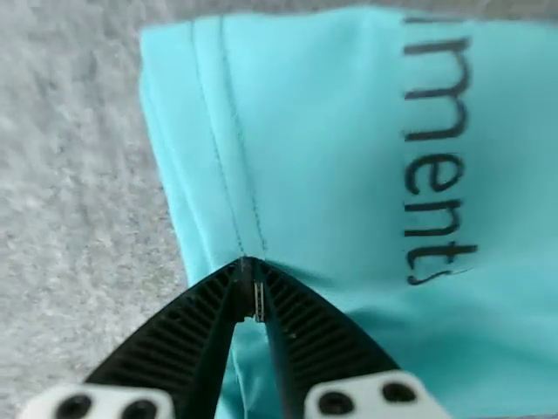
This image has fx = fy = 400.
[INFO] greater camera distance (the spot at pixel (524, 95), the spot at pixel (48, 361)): spot at pixel (48, 361)
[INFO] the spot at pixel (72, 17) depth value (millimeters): 98
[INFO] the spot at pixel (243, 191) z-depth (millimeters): 113
